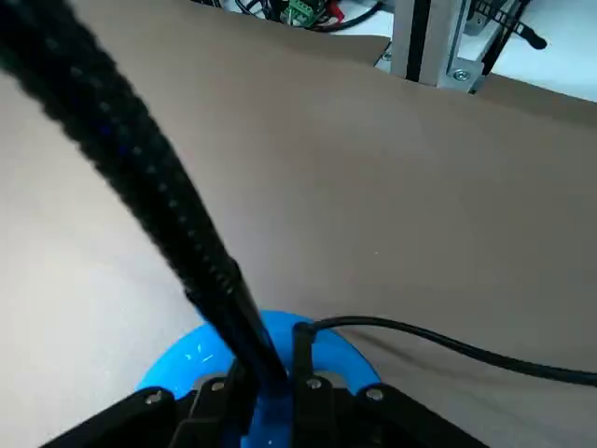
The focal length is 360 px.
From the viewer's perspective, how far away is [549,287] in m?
0.19

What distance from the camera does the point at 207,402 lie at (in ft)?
0.33

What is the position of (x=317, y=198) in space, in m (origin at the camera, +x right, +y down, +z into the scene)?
(0.012, -0.018, 0.244)

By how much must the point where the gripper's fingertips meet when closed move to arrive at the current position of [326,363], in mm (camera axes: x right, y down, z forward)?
(21, 10, 12)

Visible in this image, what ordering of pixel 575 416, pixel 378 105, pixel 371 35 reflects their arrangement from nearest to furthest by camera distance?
1. pixel 575 416
2. pixel 378 105
3. pixel 371 35

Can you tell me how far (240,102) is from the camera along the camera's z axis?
0.999 ft

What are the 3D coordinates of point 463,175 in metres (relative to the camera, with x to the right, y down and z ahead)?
(0.107, -0.033, 0.236)

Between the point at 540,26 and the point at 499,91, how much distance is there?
9.8 cm

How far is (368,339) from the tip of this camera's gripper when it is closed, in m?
0.06

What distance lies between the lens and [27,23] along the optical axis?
0.118 feet

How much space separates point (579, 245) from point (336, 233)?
13.7cm

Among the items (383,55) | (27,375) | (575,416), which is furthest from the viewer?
(383,55)

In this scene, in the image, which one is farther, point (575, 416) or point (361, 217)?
point (361, 217)

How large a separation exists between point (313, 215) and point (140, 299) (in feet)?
0.40

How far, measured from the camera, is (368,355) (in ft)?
0.62

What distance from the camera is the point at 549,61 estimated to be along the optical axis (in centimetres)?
28.3

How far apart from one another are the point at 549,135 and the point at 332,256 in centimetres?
17.0

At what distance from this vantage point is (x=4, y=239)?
0.27m

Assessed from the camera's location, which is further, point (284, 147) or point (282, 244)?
point (284, 147)

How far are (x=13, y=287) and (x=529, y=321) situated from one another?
318mm

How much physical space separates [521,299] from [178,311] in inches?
7.62

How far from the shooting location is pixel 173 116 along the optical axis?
1.013 ft

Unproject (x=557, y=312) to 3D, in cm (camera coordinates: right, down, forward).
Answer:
(13.3, 4.5, 18.5)

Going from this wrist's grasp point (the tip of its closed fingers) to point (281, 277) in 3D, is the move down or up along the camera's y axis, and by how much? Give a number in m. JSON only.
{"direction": "up", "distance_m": 0.023}

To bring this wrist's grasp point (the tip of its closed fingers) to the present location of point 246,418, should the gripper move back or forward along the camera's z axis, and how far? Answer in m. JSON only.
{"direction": "back", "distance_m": 0.037}

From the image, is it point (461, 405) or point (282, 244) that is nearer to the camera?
point (461, 405)

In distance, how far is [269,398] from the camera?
0.461 ft
